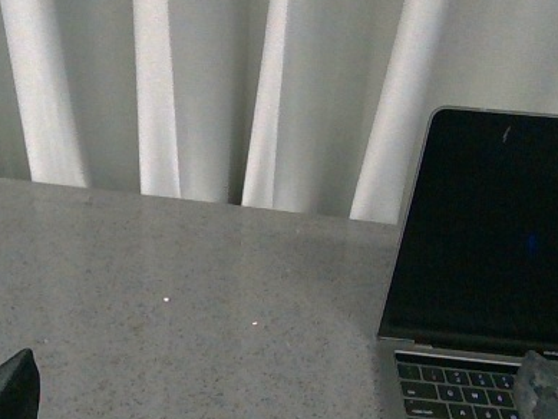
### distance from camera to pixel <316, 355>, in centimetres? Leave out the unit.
47.8

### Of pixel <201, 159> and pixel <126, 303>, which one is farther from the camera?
pixel <201, 159>

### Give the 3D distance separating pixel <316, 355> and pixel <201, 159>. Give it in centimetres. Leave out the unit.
29.1

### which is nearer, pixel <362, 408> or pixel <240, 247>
pixel <362, 408>

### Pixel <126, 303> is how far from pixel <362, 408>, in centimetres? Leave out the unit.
22.5

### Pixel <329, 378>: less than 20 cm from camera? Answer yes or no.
no

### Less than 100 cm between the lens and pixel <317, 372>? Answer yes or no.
yes

